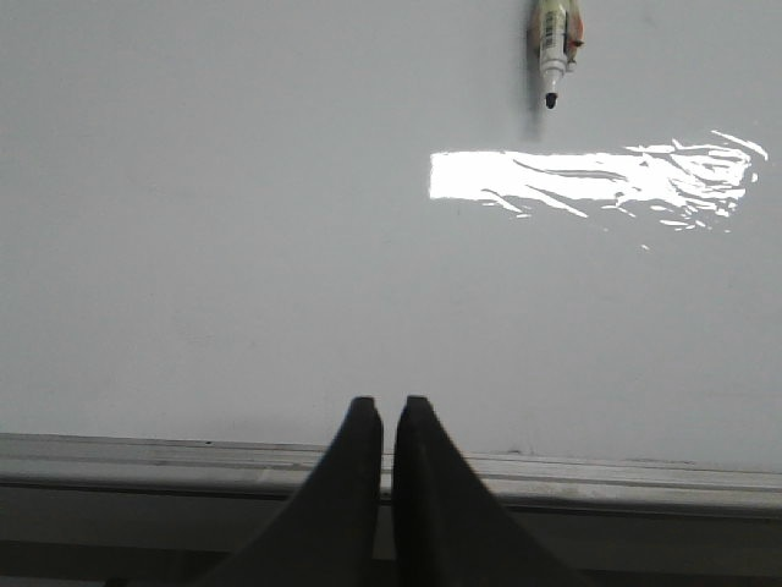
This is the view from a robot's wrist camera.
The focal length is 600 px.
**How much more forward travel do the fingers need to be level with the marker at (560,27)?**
Looks like 25.8cm.

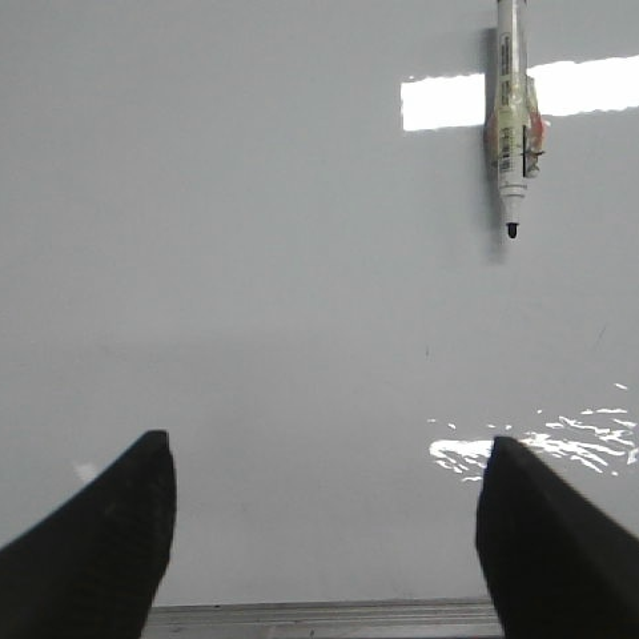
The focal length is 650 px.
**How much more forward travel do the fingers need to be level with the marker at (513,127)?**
Looks like 24.9cm.

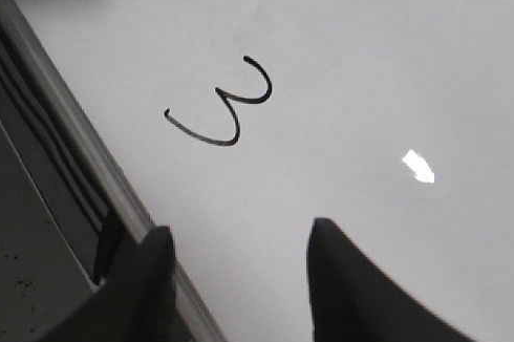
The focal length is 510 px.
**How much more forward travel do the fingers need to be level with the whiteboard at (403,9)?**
Looks like 19.8cm.

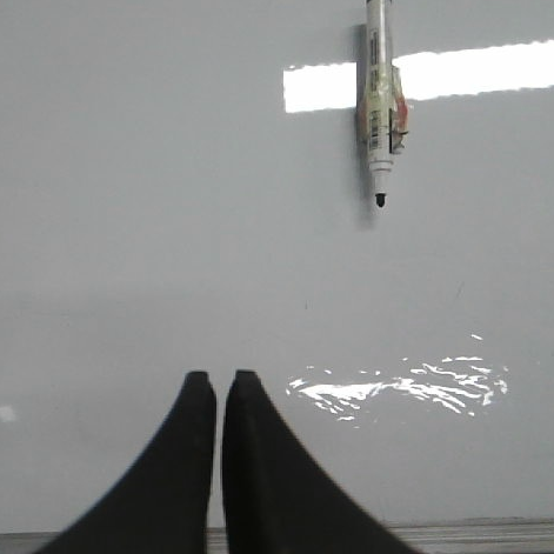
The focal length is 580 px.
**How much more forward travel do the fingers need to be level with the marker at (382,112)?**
Looks like 25.0cm.

